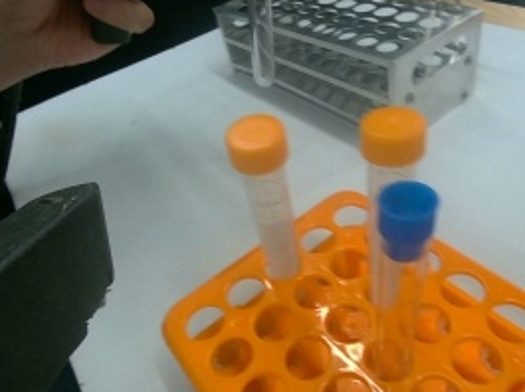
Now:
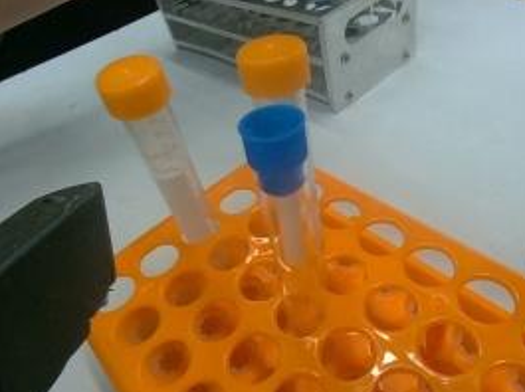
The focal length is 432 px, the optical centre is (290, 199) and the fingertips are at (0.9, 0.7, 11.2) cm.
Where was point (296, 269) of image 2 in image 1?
[385, 316]
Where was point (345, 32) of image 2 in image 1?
[413, 74]
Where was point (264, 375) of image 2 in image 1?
out of view
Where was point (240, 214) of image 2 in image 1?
[322, 253]
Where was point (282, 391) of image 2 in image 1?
out of view
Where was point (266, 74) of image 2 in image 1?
[389, 147]
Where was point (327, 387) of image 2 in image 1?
out of view
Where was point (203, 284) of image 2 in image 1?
[289, 319]
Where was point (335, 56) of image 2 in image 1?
[401, 96]
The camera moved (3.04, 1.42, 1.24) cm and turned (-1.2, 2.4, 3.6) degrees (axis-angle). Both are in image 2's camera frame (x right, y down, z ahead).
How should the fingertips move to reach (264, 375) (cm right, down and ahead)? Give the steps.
In image 1: out of view, so can't triangulate
Estimated depth ≈ 14.9 cm
Right of the camera = (x - centre x) * depth / focal length = (264 - 290) * 14.9 / 432 = -0.9 cm
Down from the camera = (y - centre y) * depth / focal length = (375 - 199) * 14.9 / 432 = 6.1 cm
From the fingertips = (right, down, depth) - fingertips = (-0.9, 6.1, 14.9) - (0.9, 0.7, 11.2) = (-1.8, 5.4, 3.7) cm
Between the fingers? no
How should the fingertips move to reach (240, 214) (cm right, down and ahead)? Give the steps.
In image 1: (322, 253)
Lens distortion: small
Corrected for the turn = (322, 253) rotated by (1.2, -2.4, -3.6) degrees = (307, 242)
Disparity in x = 307 - 240 = 67 px
Pixels from centre = 307 - 290 = 17 px
Depth = (focal length * move right - pixels from centre * move ahead) / disparity = (432 * 3.04 - 17 * 1.24) / 67 = (1313.28 - 21.08) / 67 = 1292.2 / 67 = 19.3 cm
Right of the camera = (x - centre x) * depth / focal length = (240 - 290) * 19.3 / 432 = -2.2 cm
Down from the camera = (y - centre y) * depth / focal length = (214 - 199) * 19.3 / 432 = 0.7 cm
From the fingertips = (right, down, depth) - fingertips = (-2.2, 0.7, 19.3) - (0.9, 0.7, 11.2) = (-3.1, 0.0, 8.1) cm
Between the fingers? no
